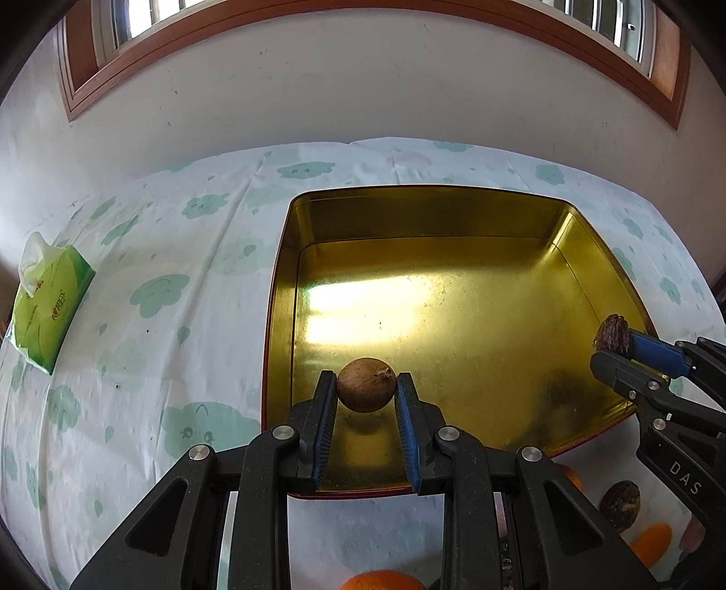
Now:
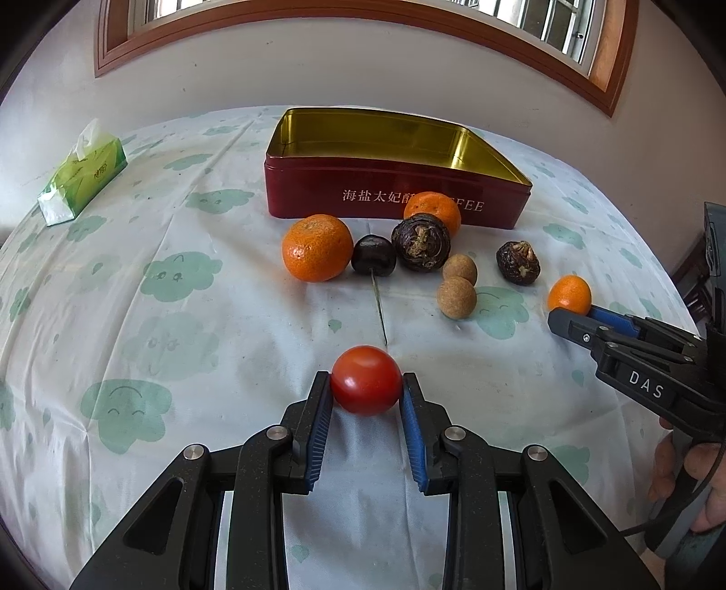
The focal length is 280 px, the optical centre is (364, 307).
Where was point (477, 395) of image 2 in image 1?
out of view
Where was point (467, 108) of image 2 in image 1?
[528, 124]
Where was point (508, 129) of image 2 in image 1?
[573, 149]
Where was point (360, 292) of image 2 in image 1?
out of view
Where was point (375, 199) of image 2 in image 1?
hidden
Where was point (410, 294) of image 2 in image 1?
out of view
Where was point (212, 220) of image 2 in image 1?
hidden
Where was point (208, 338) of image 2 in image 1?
out of view
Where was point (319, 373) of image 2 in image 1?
on the gripper
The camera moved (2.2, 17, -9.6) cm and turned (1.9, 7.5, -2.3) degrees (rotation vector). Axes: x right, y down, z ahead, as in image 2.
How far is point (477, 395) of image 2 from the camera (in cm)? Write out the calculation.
In image 1: out of view, so can't triangulate
Depth by eye ≈ 13.5 cm
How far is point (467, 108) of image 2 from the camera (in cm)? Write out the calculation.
In image 1: (528, 124)
Lens distortion: too large to triangulate
Depth by eye ≈ 53.7 cm
